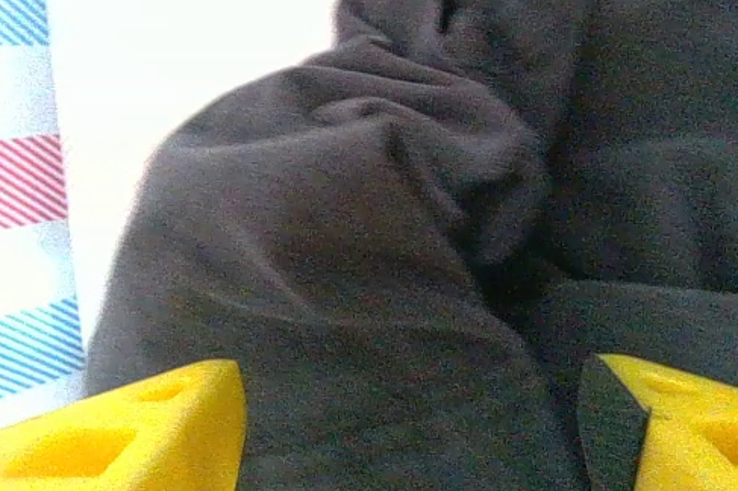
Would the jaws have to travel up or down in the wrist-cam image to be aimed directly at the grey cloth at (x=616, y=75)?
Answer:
Up.
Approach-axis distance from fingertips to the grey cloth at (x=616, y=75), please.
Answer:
7 centimetres.
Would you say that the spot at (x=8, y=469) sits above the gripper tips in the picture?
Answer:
No.
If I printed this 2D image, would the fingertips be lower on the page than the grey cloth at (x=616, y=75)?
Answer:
Yes.
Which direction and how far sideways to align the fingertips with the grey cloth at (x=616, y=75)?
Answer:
Right by 5 centimetres.
